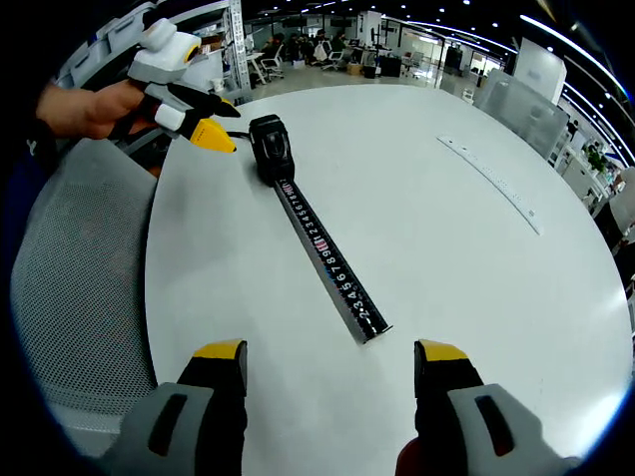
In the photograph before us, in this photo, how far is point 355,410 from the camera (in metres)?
0.129

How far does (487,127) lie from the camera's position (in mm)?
478

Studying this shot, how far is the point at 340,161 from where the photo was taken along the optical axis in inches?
12.25

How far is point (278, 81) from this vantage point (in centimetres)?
348.6

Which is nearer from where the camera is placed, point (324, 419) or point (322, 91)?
point (324, 419)

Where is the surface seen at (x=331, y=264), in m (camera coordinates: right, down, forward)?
(0.013, 0.025, 0.196)

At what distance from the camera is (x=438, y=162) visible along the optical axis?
1.036ft

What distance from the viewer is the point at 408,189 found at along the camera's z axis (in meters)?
0.272

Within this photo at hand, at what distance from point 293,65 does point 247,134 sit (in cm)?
566.1

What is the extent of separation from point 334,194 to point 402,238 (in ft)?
0.338

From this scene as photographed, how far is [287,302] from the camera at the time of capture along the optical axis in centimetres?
18.8

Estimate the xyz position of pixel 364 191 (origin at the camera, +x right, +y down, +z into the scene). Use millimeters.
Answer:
(62, -62, 270)

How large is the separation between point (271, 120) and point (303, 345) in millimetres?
264

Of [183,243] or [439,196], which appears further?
[439,196]

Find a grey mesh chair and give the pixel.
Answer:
(76, 258)

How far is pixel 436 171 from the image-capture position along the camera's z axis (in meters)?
0.299

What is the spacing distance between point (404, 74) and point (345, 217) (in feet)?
18.845

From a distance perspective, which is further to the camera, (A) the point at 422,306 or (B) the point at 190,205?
(B) the point at 190,205
